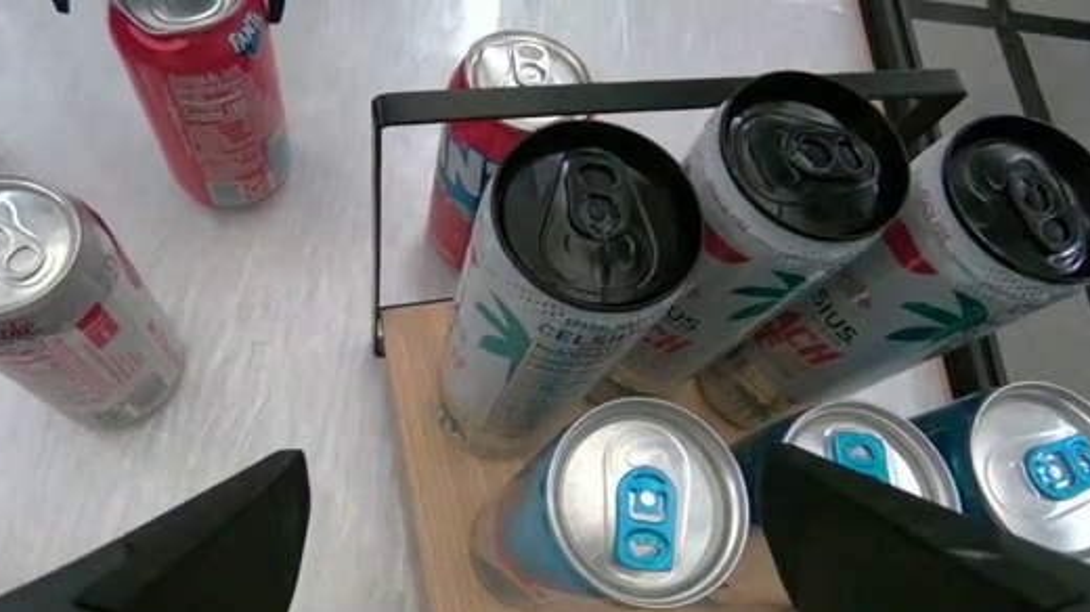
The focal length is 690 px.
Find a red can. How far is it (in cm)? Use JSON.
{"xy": [191, 42], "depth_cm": 27.0}
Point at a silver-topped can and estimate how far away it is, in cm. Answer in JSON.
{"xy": [34, 296], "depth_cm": 22.0}
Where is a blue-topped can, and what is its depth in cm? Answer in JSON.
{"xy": [1036, 449], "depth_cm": 18.7}
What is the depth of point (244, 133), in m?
0.321
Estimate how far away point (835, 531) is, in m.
0.089
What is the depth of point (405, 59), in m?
0.430
